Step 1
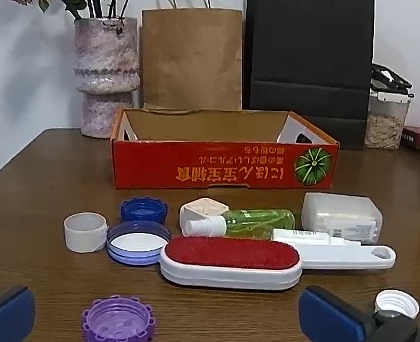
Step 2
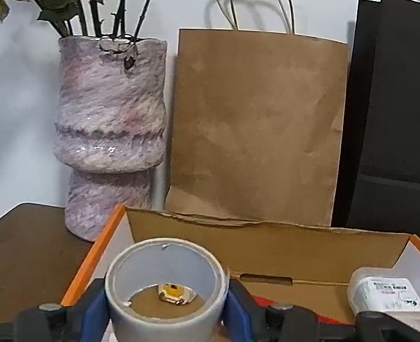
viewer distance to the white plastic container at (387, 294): 35.0 cm.
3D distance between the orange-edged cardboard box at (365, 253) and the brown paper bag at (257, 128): 18.7 cm.
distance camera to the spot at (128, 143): 44.0 cm.
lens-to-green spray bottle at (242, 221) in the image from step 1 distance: 41.9 cm.
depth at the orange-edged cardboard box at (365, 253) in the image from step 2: 43.1 cm.
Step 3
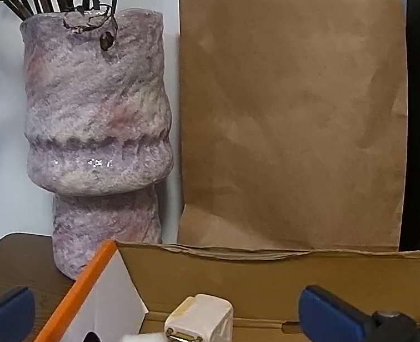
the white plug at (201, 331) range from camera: 24.5 cm.
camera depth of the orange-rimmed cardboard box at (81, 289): 22.9 cm.
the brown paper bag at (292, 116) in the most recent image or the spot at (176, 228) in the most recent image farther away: The spot at (176, 228) in the most recent image.
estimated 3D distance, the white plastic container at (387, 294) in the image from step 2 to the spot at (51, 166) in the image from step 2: 47.9 cm.
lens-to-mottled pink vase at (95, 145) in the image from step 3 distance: 31.0 cm.
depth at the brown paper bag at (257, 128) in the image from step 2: 47.3 cm.
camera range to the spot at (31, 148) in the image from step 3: 33.2 cm.
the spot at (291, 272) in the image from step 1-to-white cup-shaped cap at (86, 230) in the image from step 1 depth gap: 7.0 cm.
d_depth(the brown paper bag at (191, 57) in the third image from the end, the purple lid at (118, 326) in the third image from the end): 53.1 cm.
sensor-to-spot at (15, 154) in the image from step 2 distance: 58.3 cm.
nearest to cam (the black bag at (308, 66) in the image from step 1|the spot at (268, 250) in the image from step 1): The spot at (268, 250) in the image from step 1.
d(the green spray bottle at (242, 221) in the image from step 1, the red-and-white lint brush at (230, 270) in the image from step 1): 7.7 cm.
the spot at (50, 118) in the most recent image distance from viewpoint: 30.6 cm.
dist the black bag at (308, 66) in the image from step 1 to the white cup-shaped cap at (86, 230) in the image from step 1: 55.6 cm.
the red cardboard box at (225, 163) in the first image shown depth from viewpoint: 57.5 cm.
